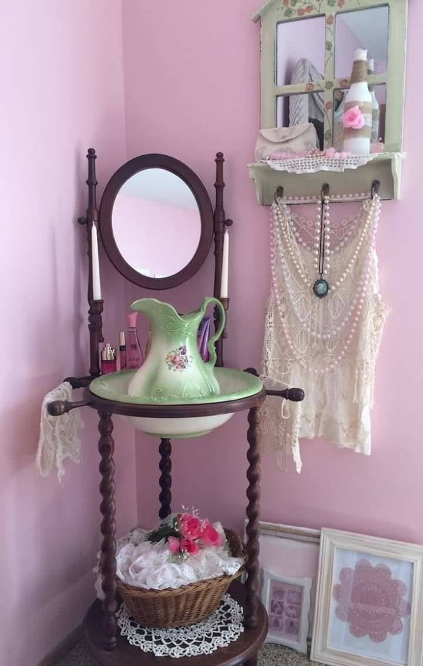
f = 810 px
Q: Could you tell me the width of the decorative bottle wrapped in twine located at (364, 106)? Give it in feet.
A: 0.2 ft, roughly.
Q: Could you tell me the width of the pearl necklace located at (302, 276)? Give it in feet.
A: 0.7 ft, roughly.
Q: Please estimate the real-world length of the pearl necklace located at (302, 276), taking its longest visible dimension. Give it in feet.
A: About 1.3 ft.
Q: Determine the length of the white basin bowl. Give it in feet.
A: Around 1.2 ft long.
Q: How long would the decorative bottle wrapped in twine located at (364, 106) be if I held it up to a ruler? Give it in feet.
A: I make the decorative bottle wrapped in twine located at (364, 106) about 0.8 ft.
